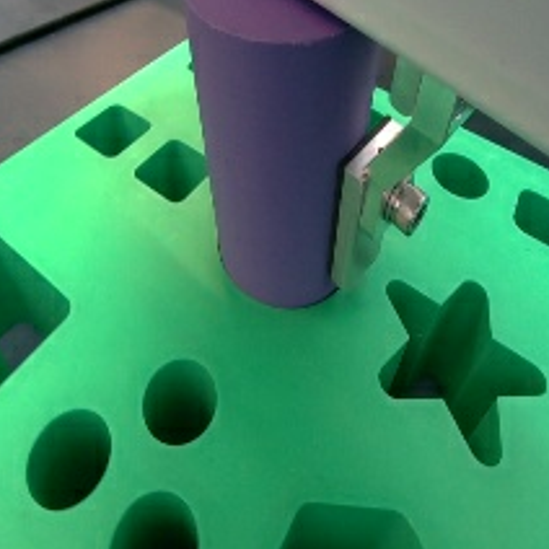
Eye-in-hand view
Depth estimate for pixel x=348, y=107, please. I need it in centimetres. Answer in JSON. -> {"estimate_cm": 10}
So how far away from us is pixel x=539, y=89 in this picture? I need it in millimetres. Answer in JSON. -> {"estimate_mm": 63}
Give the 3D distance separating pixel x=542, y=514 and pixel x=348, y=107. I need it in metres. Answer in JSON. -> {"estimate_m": 0.10}
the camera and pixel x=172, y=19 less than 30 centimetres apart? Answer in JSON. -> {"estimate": false}
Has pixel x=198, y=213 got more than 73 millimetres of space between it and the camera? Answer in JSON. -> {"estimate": true}
